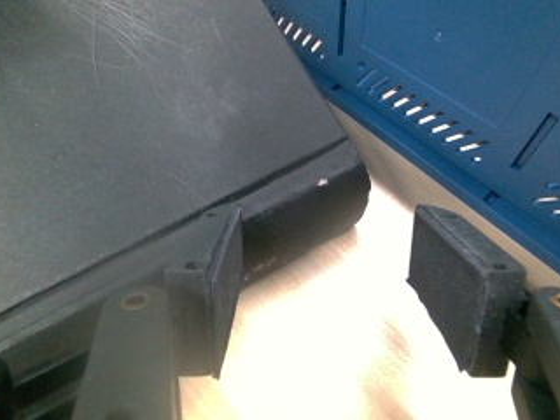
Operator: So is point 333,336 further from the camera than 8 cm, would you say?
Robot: yes
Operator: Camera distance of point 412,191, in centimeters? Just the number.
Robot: 14.9
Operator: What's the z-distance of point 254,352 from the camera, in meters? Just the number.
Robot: 0.123
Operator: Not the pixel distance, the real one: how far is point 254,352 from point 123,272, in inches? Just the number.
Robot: 2.2
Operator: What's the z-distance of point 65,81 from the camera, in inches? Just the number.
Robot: 4.2
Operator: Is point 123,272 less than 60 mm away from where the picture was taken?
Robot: no
